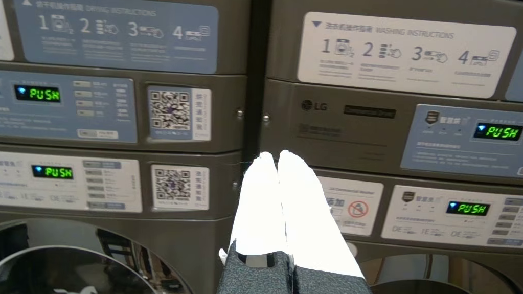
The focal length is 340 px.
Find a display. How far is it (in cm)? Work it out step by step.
Location: (496, 131)
Edge pixels: (475, 130), (521, 133)
Apparent span = sqrt((521 - 475)^2 + (133 - 130)^2) = 46 px
Actual span ≈ 7.0 cm
Depth = focal length * actual span / apparent span = 340 * 7.0 / 46 = 51.7 cm
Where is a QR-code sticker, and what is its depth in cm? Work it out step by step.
Location: (180, 182)
Edge pixels: (153, 186), (208, 188)
Apparent span = sqrt((208 - 153)^2 + (188 - 186)^2) = 55 px
Actual span ≈ 9.8 cm
Depth = focal length * actual span / apparent span = 340 * 9.8 / 55 = 60.6 cm
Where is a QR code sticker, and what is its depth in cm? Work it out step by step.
Location: (169, 102)
Edge pixels: (151, 110), (190, 110)
Apparent span = 190 - 151 = 39 px
Actual span ≈ 6.3 cm
Depth = focal length * actual span / apparent span = 340 * 6.3 / 39 = 54.9 cm
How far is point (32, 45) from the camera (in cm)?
48.9
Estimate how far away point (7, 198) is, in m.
0.597
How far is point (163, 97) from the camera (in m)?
0.530
